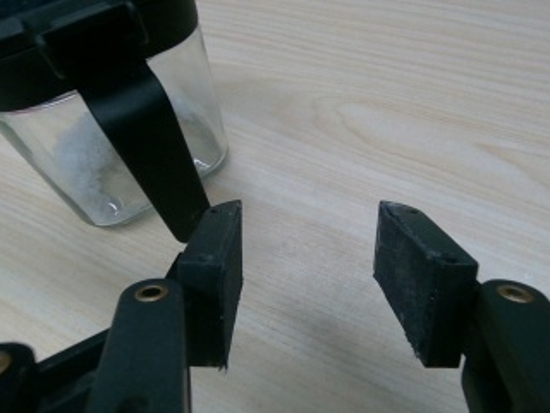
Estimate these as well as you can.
How far is pixel <458, 277> from where the picture was taken? (Unit: cm) Roughly is fine. 7 centimetres.
Pick the nearer of the jar seen at <86, 129> and pixel <138, 21>. Pixel <138, 21>.
camera to pixel <150, 269> distance pls
(Unit: cm) Roughly is fine. 15 centimetres.
